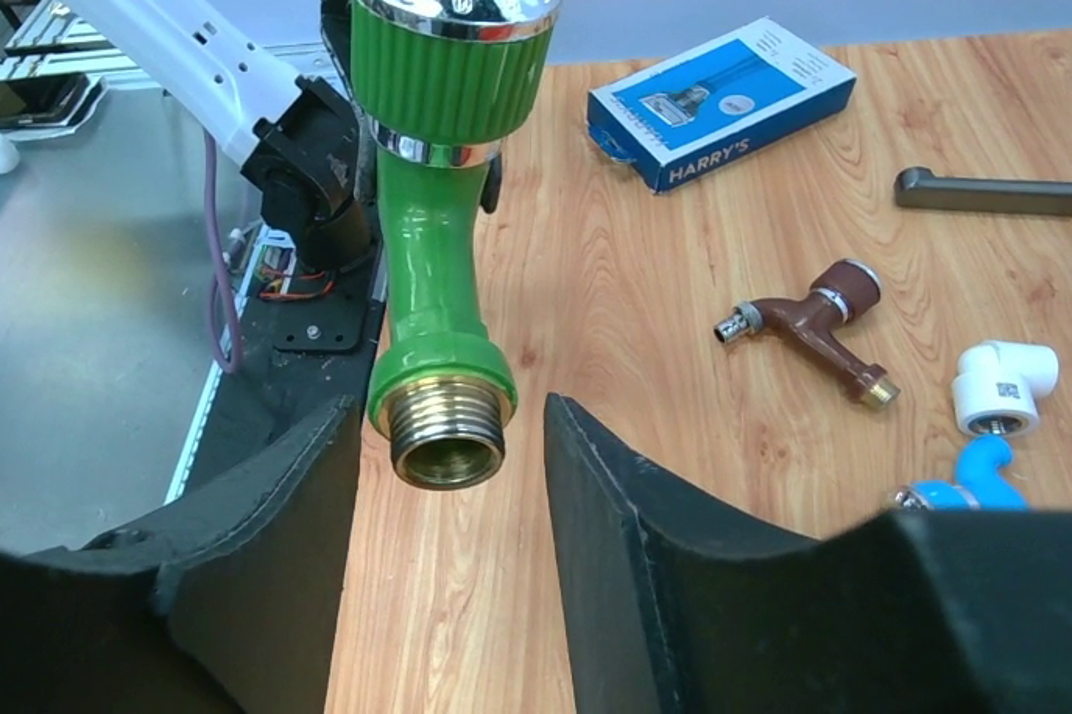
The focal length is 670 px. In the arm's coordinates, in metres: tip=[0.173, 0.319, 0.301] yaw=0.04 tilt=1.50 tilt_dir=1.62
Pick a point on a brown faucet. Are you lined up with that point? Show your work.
Brown faucet: pixel (820, 312)
Spot straight below the gripper: (426, 416)
Error right in the image ~ 0.221 m
Error up in the image ~ 0.198 m
Image right, in the arm's axes = (cos(yaw), sin(yaw)) = (cos(0.04), sin(0.04)) = (0.999, 0.040)
Image up, in the arm's axes = (-sin(yaw), cos(yaw)) = (-0.040, 0.999)
Move = error right * image right + error up * image up = 0.221 * (0.999, 0.040) + 0.198 * (-0.040, 0.999) = (0.213, 0.207) m
Target = tip + move = (0.173, 0.319) + (0.213, 0.207) = (0.386, 0.526) m
Distance to move = sqrt(0.213**2 + 0.207**2) = 0.297 m
Lined up (within 0.02 m)? 0.297 >= 0.02, so no
